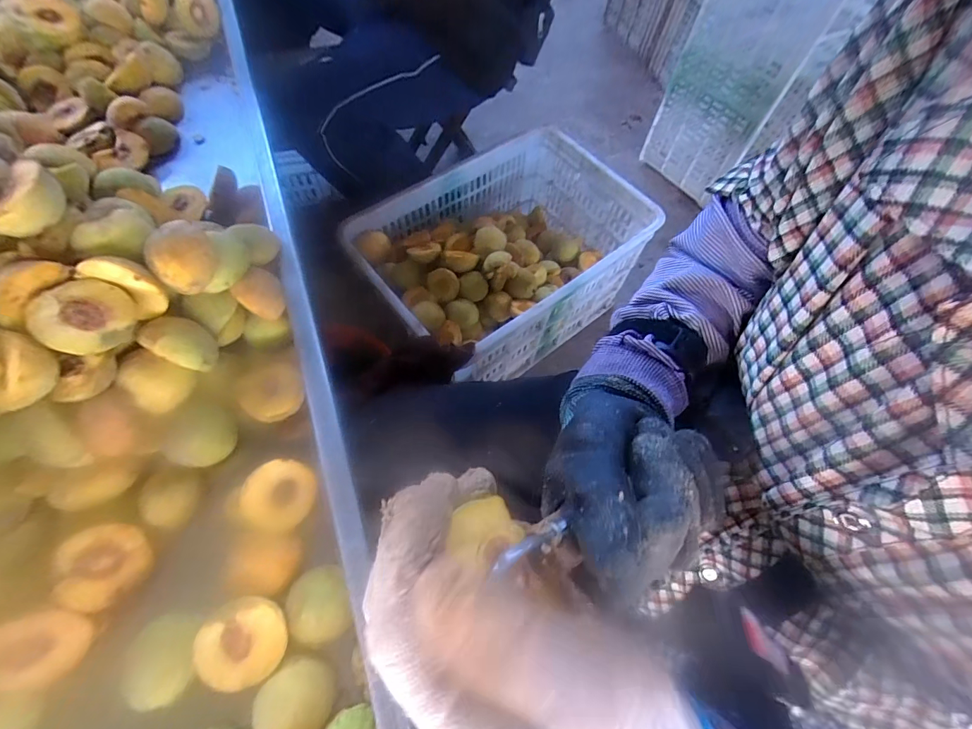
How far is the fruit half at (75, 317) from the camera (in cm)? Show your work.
Edges: (24, 317), (138, 317)
Real size ≈ 9.4 cm
Size in the image = 138 - 24 = 114 px
Focal length ≈ 410 px
Depth = focal length * real size / size in the image = 410 * 9.4 / 114 = 33.8 cm
